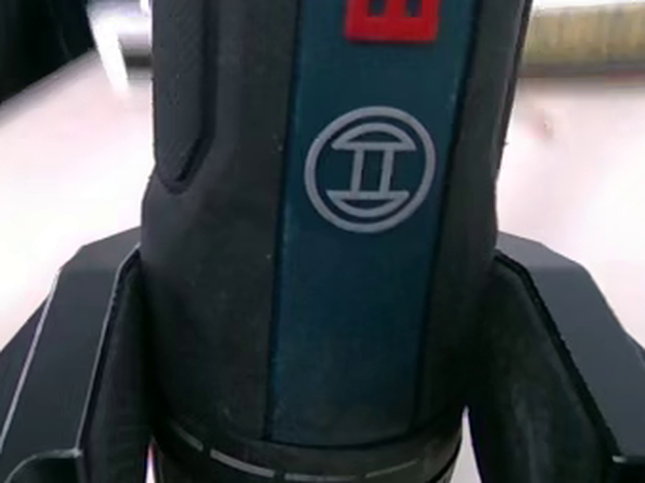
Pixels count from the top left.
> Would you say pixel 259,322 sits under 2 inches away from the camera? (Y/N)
N
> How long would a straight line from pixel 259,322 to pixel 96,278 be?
Somewhere around 0.7 inches.
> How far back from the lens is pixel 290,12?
I'd estimate 2.3 inches.
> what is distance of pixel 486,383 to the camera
Somewhere near 3.2 inches.
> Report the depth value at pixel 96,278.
3.0 inches, roughly.
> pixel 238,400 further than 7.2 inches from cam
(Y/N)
N
